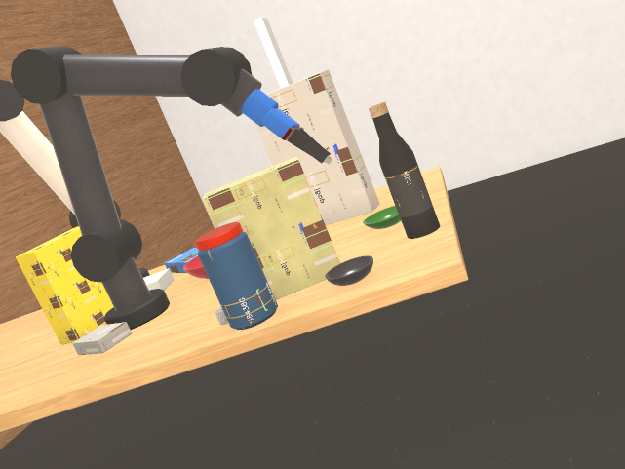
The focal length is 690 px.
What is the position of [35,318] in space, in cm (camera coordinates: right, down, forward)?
(-72.4, 21.9, 183.0)

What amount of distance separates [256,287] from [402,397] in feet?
4.934

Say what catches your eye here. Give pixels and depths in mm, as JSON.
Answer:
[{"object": "bowl", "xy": [382, 216], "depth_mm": 1353}, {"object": "box", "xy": [278, 225], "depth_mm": 1114}, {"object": "bottle", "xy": [404, 177], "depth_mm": 1131}]

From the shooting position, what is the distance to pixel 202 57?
1.162 m

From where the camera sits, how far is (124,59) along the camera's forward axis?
3.980ft

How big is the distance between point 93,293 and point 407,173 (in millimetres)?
724

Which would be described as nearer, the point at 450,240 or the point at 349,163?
the point at 450,240

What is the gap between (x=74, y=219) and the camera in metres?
1.635

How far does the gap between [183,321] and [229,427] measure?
1.612 metres

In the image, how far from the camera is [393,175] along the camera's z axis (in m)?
1.134

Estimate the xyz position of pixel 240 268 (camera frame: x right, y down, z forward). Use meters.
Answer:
(-0.107, 0.051, 1.032)

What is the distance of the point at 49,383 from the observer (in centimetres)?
119.7

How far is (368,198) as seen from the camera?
1.470m

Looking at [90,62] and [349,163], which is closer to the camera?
[90,62]

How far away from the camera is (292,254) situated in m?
1.125

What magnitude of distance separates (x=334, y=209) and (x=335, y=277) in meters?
0.432

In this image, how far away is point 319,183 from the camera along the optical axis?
1.499 metres
